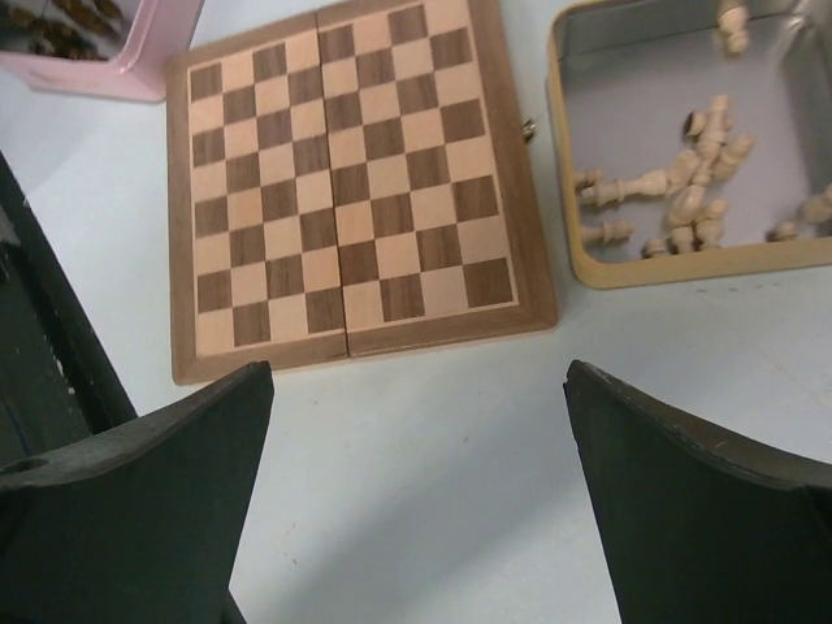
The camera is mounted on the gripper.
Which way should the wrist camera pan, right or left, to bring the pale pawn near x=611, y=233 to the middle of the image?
right
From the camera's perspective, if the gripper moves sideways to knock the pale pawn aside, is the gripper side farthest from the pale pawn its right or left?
left
